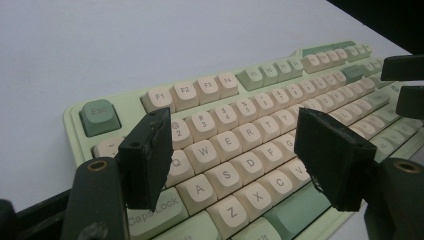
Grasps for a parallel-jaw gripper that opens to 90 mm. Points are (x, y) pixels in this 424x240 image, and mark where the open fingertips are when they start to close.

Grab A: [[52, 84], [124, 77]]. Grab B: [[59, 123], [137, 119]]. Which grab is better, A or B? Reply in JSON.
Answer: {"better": "B", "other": "misses"}

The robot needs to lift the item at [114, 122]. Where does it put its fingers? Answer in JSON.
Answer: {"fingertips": [[61, 124], [133, 111]]}

